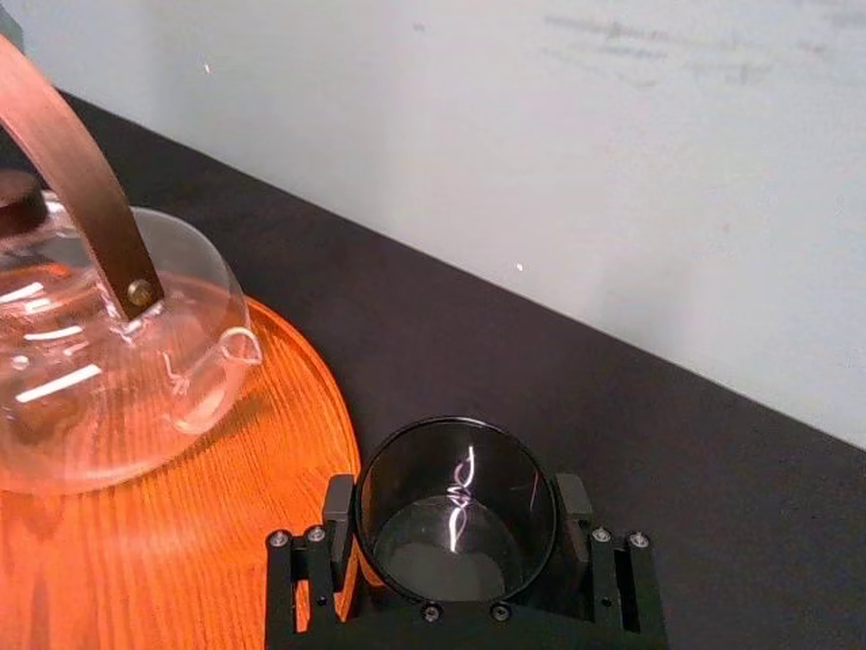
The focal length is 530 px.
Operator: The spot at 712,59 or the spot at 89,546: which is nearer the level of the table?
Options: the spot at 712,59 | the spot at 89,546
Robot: the spot at 89,546
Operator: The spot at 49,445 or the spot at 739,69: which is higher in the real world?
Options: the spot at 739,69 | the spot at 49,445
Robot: the spot at 739,69
